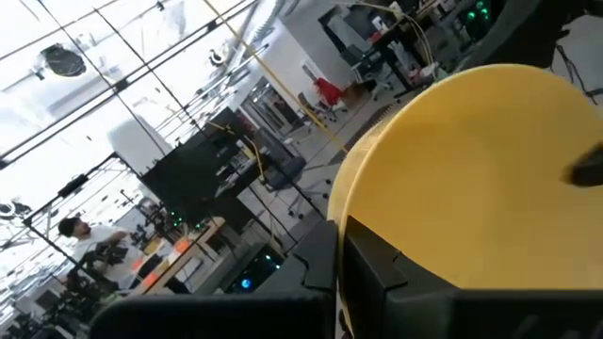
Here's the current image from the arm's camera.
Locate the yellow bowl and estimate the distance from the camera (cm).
(x=480, y=179), 13 cm
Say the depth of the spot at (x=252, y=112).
458 cm
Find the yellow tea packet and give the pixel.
No yellow tea packet in view, so I can't say.
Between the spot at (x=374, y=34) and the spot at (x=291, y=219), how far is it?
257 cm
